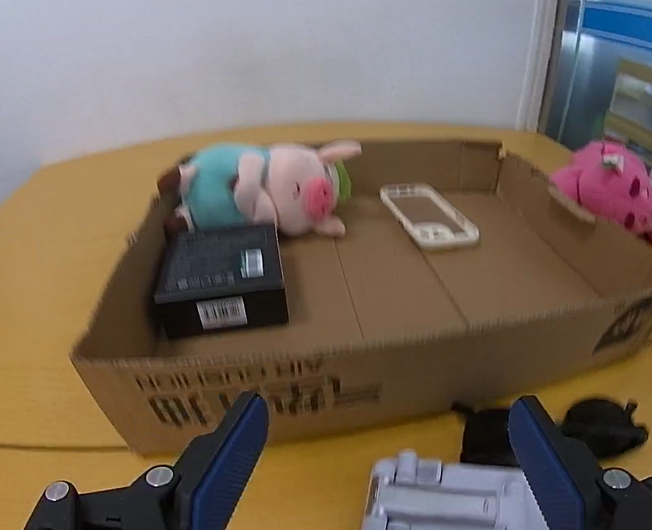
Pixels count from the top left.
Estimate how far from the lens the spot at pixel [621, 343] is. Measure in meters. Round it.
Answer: 0.24
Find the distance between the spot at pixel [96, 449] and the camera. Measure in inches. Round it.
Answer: 8
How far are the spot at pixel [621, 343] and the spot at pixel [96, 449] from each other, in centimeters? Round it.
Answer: 40
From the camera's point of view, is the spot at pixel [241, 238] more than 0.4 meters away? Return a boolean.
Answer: False
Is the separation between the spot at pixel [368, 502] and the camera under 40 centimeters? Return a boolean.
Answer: True
